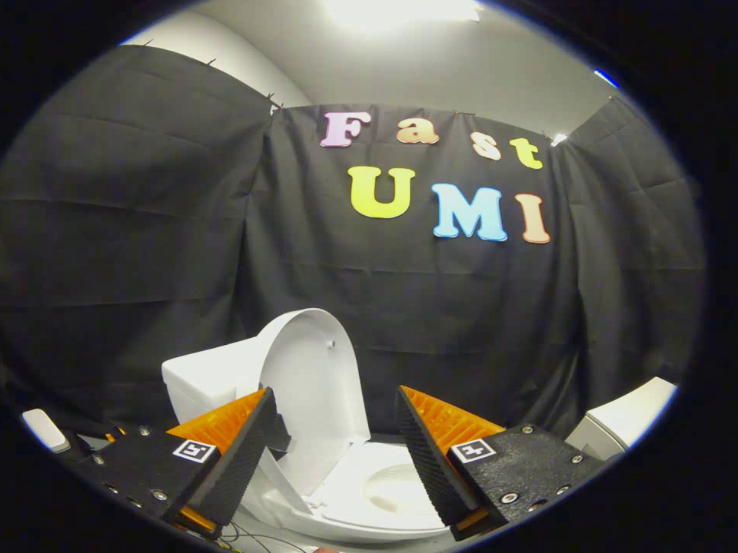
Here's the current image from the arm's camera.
Q1. Compute the depth of the spot near (204, 379) in camera coordinates. In millimeters, please.
A1. ~226 mm

Q2. Next, the distance between point (510, 348) and the spot near (204, 379). In millimeters, please.
A2. ~1192 mm

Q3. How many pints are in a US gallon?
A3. Eight pints

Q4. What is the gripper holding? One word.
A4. Nothing

Q5. closest to cam between point (247, 215) and point (305, 377)?
A5. point (305, 377)

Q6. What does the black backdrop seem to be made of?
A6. It seems to be made of fabric, hung up like a curtain.

Q7. Next, the distance between point (512, 138) and point (427, 151). In millimeters, please.
A7. ~692 mm

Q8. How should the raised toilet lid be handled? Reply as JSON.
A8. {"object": "toilet lid", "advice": "Hold it by the edge and lower it slowly so it doesn't slam."}

